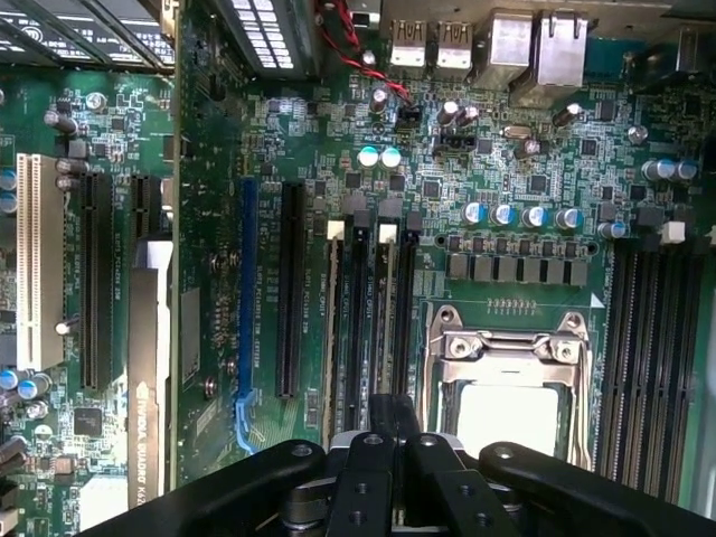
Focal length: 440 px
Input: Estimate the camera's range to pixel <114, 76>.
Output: 18.1 cm
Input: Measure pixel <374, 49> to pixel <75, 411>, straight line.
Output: 19.8 cm
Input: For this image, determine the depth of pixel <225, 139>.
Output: 14.8 cm
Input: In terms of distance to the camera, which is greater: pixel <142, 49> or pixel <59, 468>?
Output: pixel <59, 468>
